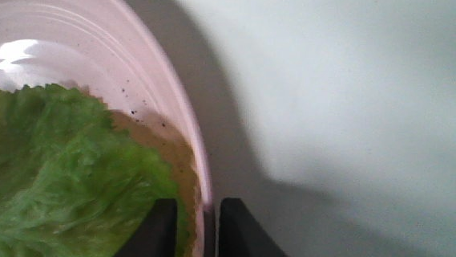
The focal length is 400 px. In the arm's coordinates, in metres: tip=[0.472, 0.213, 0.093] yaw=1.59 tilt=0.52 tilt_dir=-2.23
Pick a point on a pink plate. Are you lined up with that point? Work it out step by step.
Pink plate: pixel (29, 20)
Spot straight below the gripper: (206, 224)
Error right in the picture ~ -0.089 m
Error up in the picture ~ 0.073 m
Picture right, in the arm's axes = (cos(yaw), sin(yaw)) = (cos(1.59), sin(1.59)) = (-0.019, 1.000)
Picture up, in the arm's axes = (-sin(yaw), cos(yaw)) = (-1.000, -0.019)
Move = error right * picture right + error up * picture up = -0.089 * (-0.019, 1.000) + 0.073 * (-1.000, -0.019) = (-0.071, -0.090) m
Target = tip + move = (0.472, 0.213) + (-0.071, -0.090) = (0.401, 0.123) m
Length of the move = sqrt((-0.071)**2 + (-0.090)**2) = 0.115 m
Lined up (within 0.02 m)? 0.115 >= 0.02, so no
